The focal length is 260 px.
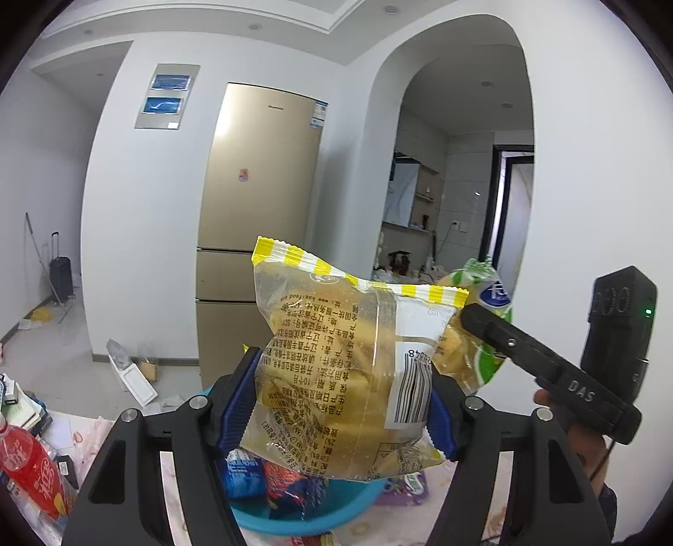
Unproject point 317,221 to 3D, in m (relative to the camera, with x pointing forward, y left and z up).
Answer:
(1.767, 0.129, 0.430)

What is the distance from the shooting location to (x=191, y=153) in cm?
128.5

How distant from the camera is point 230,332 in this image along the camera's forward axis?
1224 millimetres

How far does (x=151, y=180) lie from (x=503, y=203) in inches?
105.55

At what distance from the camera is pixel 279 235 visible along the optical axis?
3.953 ft

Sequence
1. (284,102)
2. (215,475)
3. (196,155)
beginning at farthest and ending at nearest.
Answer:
(196,155) → (284,102) → (215,475)

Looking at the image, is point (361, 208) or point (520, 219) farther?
point (520, 219)

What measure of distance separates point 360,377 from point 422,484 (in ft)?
1.41

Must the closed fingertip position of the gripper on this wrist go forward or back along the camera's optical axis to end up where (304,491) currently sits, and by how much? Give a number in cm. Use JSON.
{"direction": "forward", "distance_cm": 11.1}

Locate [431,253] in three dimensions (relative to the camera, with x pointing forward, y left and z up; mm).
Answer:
(2318, -899, 280)

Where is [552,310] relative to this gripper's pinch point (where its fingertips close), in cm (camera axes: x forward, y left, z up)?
(36.3, -56.3, -3.6)

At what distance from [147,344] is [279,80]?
2.10 m

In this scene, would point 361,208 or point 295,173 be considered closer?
point 295,173

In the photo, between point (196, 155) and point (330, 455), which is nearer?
point (330, 455)

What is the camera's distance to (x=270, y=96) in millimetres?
963

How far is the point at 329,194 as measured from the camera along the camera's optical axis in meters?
1.63

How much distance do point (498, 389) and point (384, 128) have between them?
1468mm

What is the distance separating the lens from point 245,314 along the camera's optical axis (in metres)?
1.24

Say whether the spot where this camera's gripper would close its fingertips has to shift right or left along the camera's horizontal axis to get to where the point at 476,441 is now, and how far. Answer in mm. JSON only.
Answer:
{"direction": "right", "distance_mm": 38}

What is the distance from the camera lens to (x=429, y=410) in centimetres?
8.1

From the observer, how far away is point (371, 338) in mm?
86

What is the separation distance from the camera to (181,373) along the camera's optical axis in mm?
1529

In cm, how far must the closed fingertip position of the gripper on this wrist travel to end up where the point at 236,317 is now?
120.5

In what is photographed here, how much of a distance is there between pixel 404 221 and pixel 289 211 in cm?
124.3

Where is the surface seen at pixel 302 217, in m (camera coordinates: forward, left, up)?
(1.228, 0.166, 0.319)

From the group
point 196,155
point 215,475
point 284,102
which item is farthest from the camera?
point 196,155

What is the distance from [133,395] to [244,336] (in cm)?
92.5
